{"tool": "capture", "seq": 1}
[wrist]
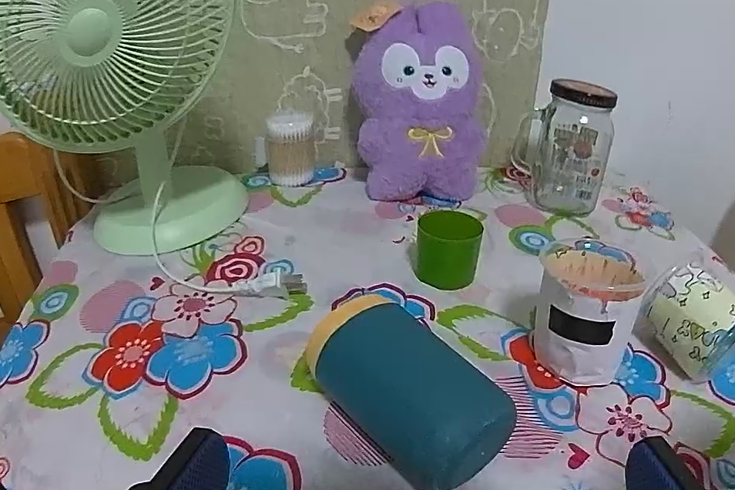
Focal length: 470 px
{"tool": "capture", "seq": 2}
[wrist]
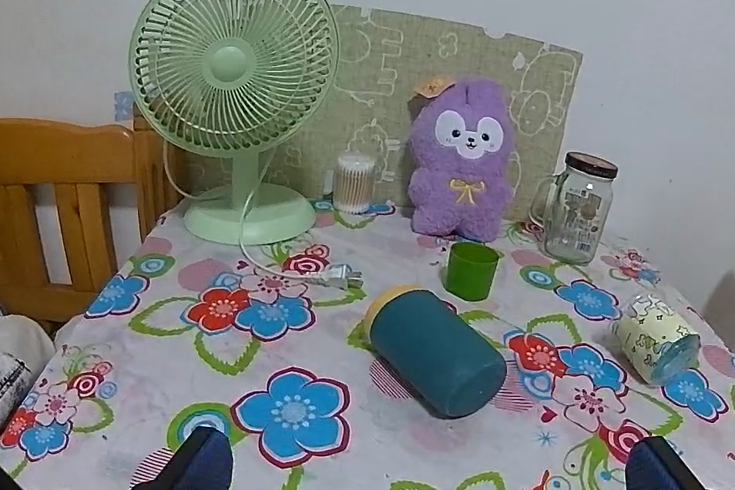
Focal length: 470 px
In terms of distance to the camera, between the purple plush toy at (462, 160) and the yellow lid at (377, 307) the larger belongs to the purple plush toy.
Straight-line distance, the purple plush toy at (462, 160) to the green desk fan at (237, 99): 11 in.
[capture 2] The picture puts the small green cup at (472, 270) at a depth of 19 in.
